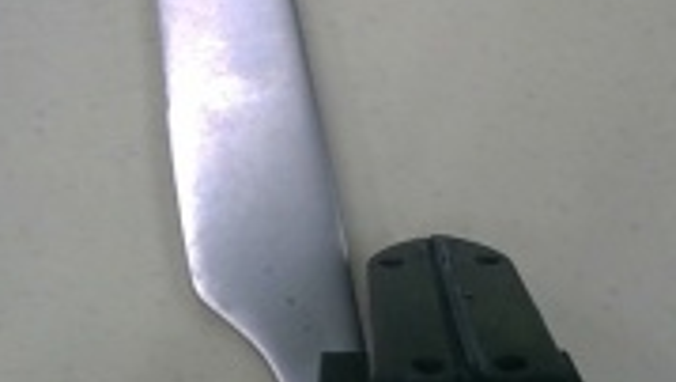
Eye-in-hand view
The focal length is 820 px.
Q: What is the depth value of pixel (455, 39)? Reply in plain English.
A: The camera is 12.2 cm from pixel (455, 39).
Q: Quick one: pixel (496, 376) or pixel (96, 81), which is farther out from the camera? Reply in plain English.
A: pixel (96, 81)
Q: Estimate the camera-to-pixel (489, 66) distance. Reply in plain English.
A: It's roughly 12.2 cm from the lens.
